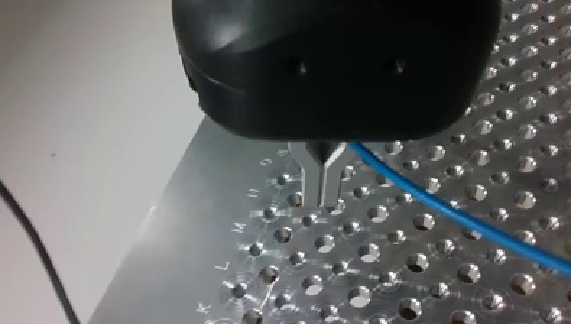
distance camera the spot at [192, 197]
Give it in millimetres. 227 mm
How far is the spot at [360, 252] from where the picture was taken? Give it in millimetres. 193 mm
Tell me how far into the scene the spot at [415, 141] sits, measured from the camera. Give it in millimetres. 224 mm
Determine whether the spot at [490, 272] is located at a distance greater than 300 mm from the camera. no
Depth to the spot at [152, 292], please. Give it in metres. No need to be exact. 0.20 m
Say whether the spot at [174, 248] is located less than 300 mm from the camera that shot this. yes
